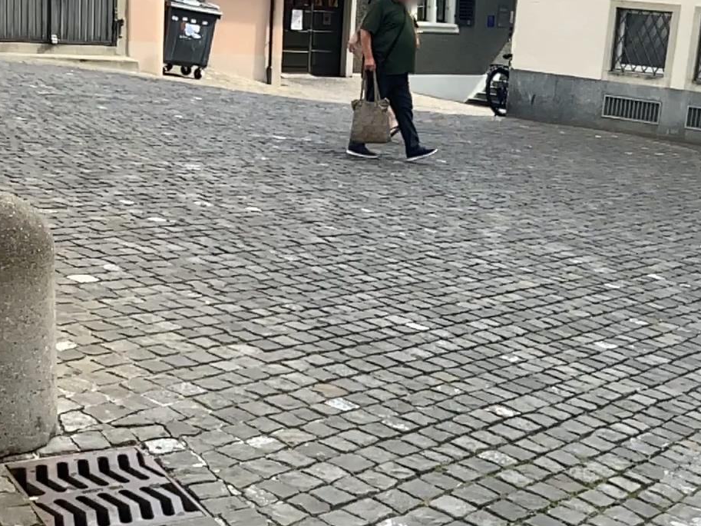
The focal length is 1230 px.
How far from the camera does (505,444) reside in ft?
13.1

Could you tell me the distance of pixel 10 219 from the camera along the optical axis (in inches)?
133

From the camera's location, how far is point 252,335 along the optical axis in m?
4.82

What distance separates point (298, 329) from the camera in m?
5.00

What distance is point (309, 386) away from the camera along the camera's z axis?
431 centimetres

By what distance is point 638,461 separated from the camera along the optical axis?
158 inches

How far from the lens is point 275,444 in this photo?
373 centimetres
